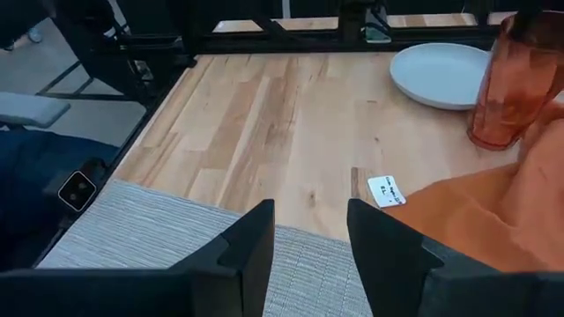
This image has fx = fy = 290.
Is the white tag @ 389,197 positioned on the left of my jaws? nope
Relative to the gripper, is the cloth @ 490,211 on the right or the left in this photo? right
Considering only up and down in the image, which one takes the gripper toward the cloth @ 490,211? down
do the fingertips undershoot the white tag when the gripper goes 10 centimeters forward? yep
